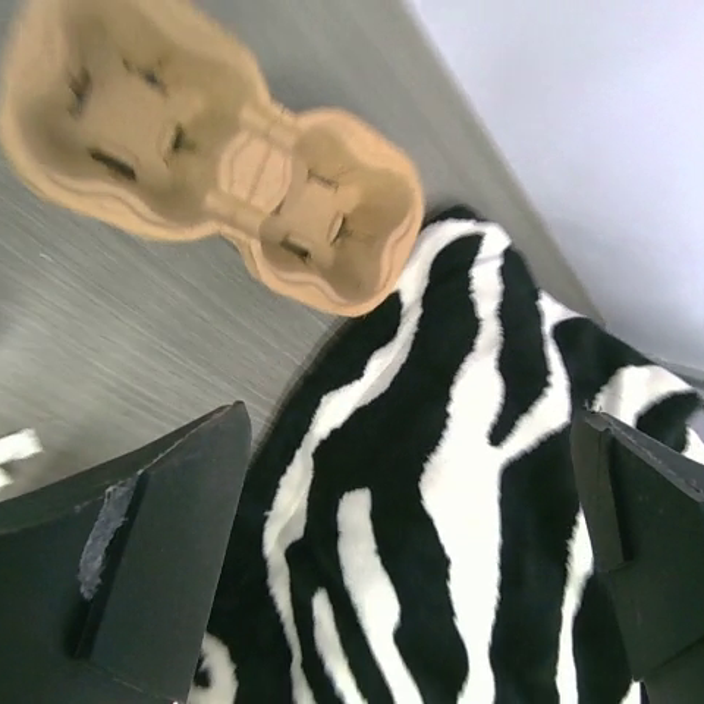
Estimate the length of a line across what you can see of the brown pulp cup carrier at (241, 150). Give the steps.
Physical span ≈ 21.4 cm
Opposite edges: (3, 54), (420, 222)
Span in the image = √((420 - 3)² + (222 - 54)²) = 450 px
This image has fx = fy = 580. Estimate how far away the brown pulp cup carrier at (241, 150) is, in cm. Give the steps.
Depth = focal length × physical span / span in the image = 580 × 21.4 / 450 = 27.6 cm
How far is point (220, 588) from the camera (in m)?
0.343
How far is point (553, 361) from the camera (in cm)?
36.4
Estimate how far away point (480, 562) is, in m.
0.319
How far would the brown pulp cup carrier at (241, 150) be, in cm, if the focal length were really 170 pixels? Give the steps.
Depth = focal length × physical span / span in the image = 170 × 21.4 / 450 = 8.1 cm
